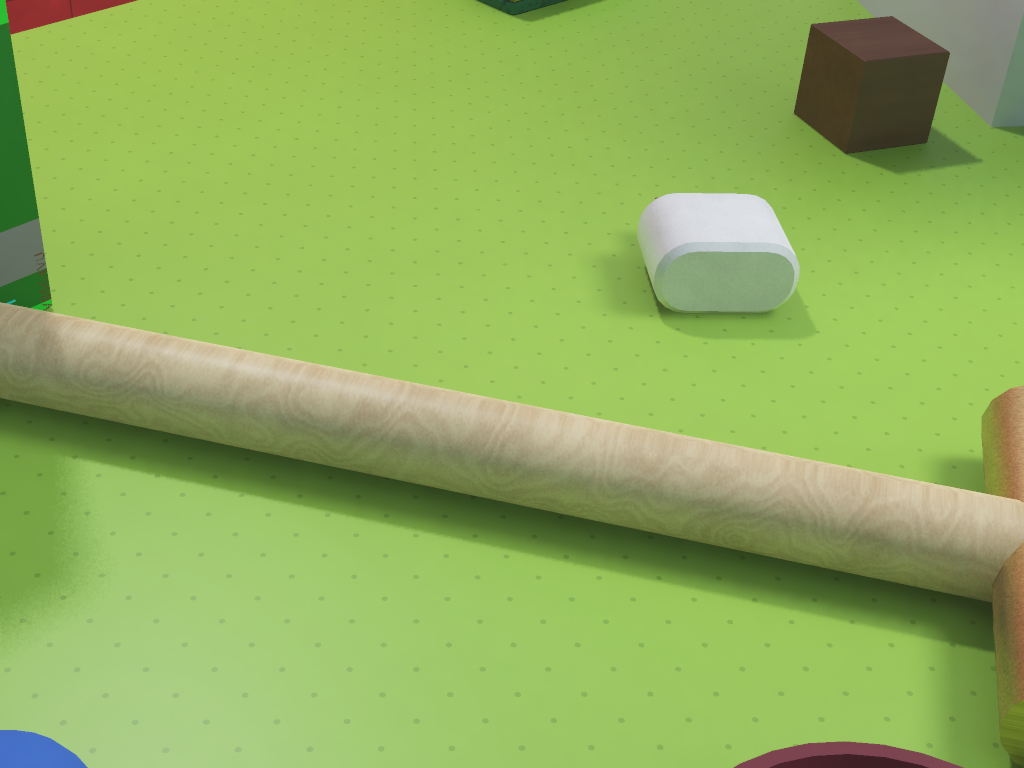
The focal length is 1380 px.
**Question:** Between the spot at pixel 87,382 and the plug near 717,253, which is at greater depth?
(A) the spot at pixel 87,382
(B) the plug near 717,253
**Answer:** (B) the plug near 717,253

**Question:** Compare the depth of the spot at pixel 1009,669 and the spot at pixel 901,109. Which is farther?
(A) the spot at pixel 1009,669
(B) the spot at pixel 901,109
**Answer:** (B) the spot at pixel 901,109

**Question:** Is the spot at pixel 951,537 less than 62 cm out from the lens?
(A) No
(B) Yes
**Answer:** (B) Yes

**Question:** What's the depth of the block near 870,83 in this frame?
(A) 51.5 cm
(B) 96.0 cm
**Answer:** (A) 51.5 cm

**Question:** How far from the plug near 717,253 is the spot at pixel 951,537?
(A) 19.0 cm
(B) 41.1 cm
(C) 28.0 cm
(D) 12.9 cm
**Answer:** (D) 12.9 cm

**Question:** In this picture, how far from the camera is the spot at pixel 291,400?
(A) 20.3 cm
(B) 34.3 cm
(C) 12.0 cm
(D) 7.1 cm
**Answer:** (B) 34.3 cm

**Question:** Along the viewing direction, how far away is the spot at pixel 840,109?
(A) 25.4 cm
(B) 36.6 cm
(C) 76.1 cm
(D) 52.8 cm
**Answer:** (D) 52.8 cm

